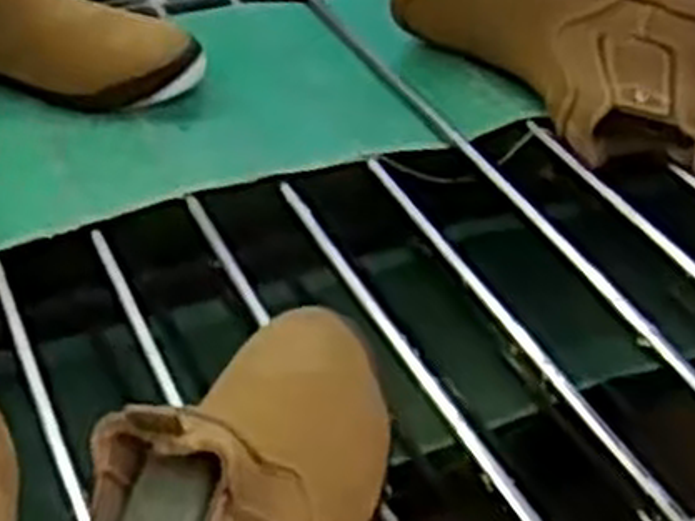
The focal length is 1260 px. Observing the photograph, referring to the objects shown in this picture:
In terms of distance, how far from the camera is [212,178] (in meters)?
0.889

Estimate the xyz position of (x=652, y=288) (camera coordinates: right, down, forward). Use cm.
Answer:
(31.9, 2.8, 131.4)

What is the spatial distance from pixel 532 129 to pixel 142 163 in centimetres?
30.0

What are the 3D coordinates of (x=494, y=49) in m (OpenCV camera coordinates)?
(0.118, -0.171, 0.999)

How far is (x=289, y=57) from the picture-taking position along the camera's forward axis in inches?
40.88

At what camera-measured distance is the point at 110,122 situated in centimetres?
95.8

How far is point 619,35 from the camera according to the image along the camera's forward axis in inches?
37.21

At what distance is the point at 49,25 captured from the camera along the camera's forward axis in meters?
0.946

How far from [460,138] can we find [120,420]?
50.3 centimetres

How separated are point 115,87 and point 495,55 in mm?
303

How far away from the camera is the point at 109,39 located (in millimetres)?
949

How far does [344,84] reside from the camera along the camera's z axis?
3.302 ft

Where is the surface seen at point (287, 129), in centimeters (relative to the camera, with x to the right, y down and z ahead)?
(-4.5, -10.0, 94.7)

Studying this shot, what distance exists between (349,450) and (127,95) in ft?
1.436

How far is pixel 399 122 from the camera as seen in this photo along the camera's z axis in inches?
37.90

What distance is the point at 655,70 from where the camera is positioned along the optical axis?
36.57 inches
